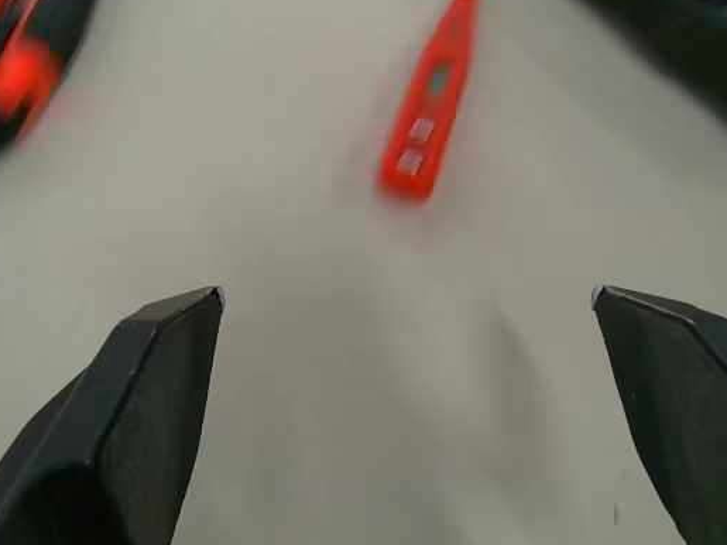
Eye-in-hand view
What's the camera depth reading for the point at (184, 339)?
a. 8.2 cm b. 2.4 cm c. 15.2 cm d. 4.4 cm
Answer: a
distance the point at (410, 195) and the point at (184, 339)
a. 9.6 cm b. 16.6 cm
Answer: a
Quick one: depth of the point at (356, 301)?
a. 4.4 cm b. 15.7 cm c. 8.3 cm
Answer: b
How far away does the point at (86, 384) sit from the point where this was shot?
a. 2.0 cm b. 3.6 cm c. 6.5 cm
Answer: c
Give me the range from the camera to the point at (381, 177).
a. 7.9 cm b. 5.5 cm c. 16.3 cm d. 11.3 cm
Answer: c
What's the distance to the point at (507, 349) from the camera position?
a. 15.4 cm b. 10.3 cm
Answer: a
